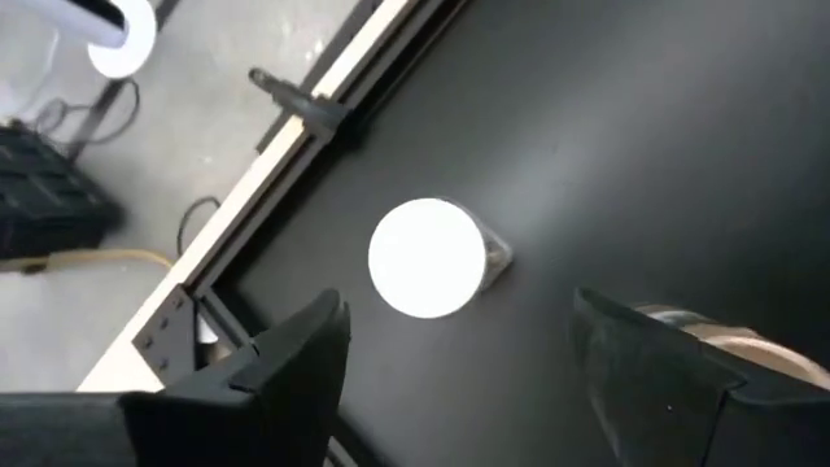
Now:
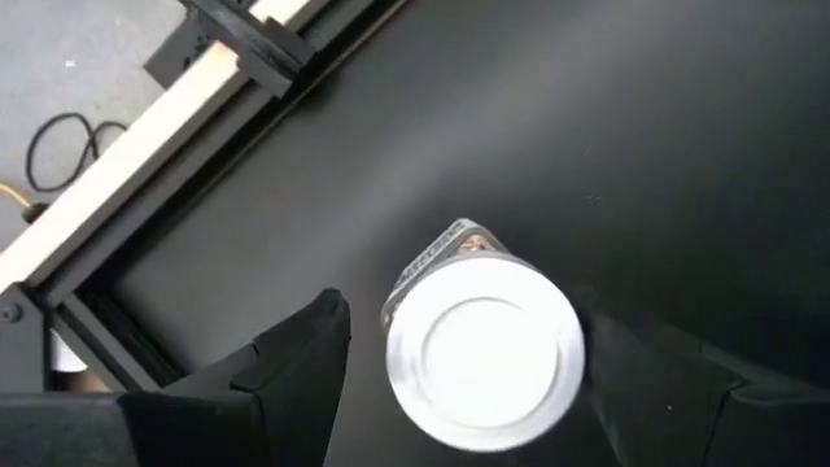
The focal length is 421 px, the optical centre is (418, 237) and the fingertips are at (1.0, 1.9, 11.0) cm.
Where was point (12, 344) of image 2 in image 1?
[176, 323]
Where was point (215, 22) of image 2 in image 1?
[289, 103]
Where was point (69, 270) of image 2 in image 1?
[207, 273]
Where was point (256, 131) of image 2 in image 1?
[318, 169]
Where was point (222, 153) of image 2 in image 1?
[297, 186]
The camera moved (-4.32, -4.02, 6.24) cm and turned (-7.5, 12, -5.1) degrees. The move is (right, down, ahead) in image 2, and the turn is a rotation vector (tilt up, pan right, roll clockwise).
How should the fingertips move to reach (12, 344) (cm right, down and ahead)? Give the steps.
Same point in image 1: (176, 323)
Lens distortion: small
Corrected for the turn = (176, 323) rotated by (7.5, -12, 5.1) degrees = (40, 247)
Shift in y = 247 - 344 = -97 px
Pixels from centre = 247 - 237 = 10 px
Depth = (focal length * move down - pixels from centre * move ahead) / shift = (421 * (-4.02) - 10 * 6.24) / (-97) = (-1692.42 - 62.4) / (-97) = -1754.82 / (-97) = 18.1 cm
Right of the camera ≈ -17.7 cm
Down from the camera ≈ 4.6 cm
From the fingertips = (right, down, depth) - fingertips = (-17.7, 4.6, 18.1) - (1.0, 1.9, 11.0) = (-18.7, 2.7, 7.1) cm
If I closed now, would that point be between the fingertips? no
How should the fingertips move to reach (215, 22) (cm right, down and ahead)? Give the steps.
Same point in image 1: (289, 103)
Lens distortion: small
Corrected for the turn = (289, 103) rotated by (7.5, -12, 5.1) degrees = (191, 6)
Shift in x = 191 - 215 = -24 px
Pixels from centre = 191 - 418 = -227 px
Depth = (focal length * move right - pixels from centre * move ahead) / shift = (421 * (-4.32) - (-227) * 6.24) / (-24) = (-1818.72 - (-1416.48)) / (-24) = -402.24 / (-24) = 16.8 cm
Right of the camera ≈ -8.2 cm
Down from the camera ≈ -8.7 cm
From the fingertips = (right, down, depth) - fingertips = (-8.2, -8.7, 16.8) - (1.0, 1.9, 11.0) = (-9.2, -10.6, 5.8) cm
If I closed now, would that point be between the fingertips? no
